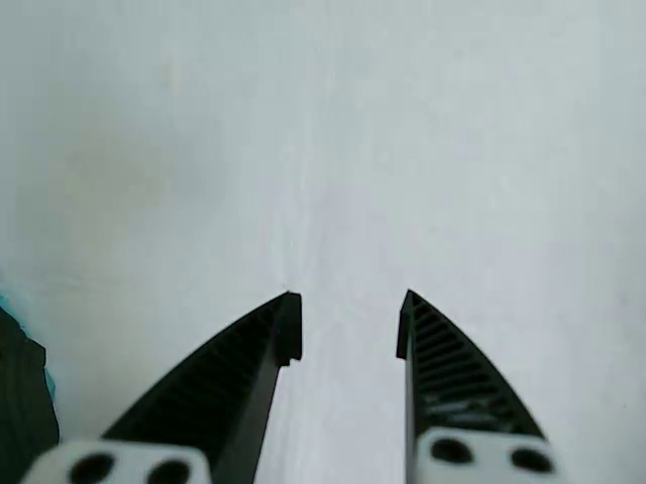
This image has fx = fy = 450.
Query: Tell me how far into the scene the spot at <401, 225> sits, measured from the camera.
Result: Approximately 11.5 in.
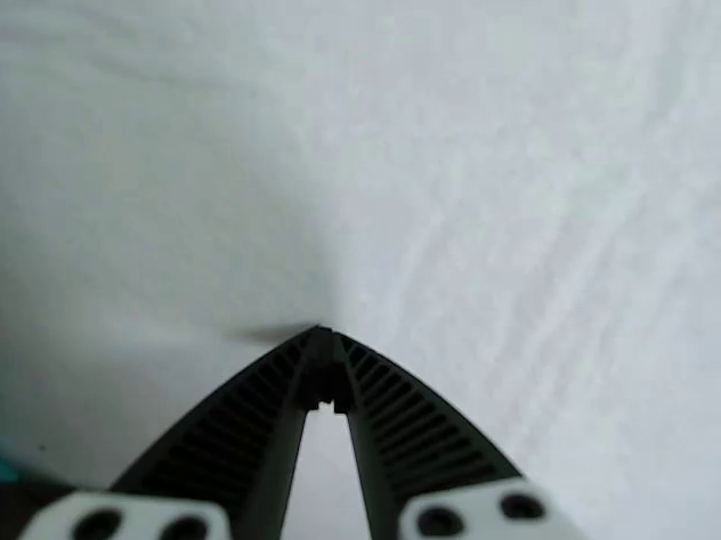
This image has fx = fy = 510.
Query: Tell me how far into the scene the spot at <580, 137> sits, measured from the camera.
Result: Approximately 4.1 in.
